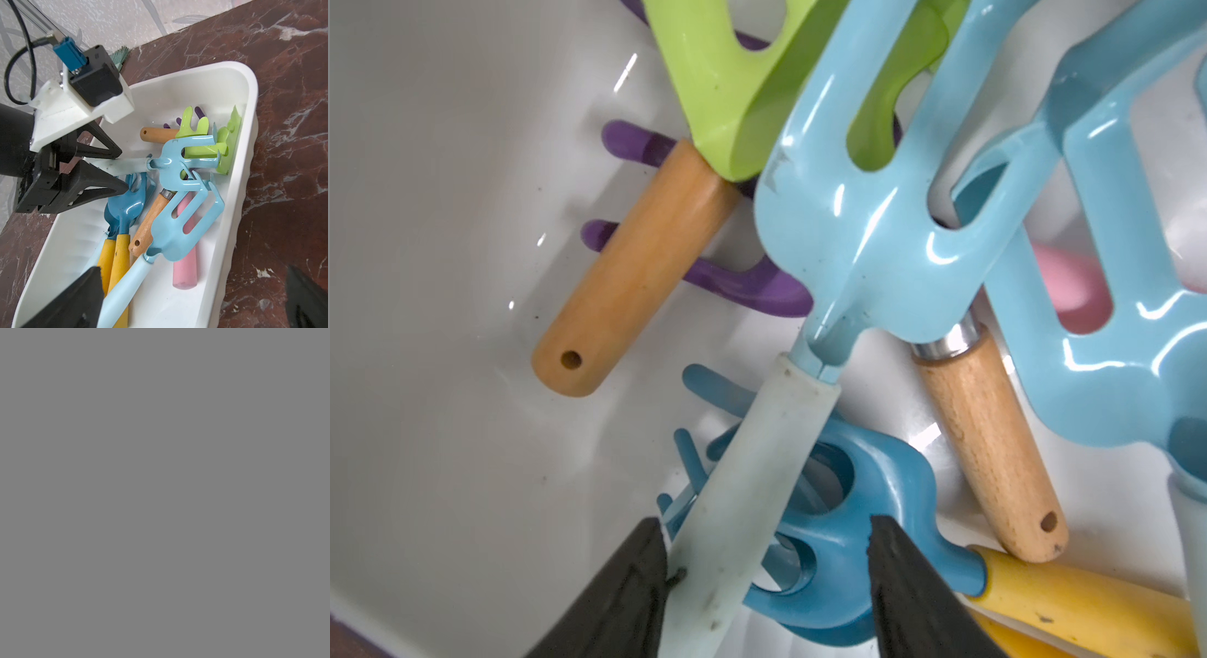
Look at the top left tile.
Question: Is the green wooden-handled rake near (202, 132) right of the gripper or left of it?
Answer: Right, judging by the image.

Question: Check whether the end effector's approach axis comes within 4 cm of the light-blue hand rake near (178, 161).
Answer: yes

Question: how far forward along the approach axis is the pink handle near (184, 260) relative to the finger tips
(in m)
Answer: 0.071 m or so.

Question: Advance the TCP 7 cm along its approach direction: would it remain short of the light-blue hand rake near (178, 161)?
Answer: yes

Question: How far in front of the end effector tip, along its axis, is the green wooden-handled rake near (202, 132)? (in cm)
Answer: 16.0 cm ahead.

